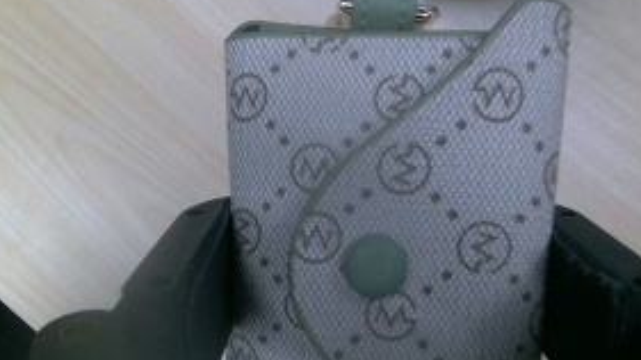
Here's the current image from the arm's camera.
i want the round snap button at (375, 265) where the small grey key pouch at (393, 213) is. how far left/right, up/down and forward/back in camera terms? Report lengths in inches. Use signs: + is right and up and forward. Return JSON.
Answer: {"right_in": 0.1, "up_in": 0.3, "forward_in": 0.0}
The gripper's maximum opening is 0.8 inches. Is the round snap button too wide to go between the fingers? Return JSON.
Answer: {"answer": false}
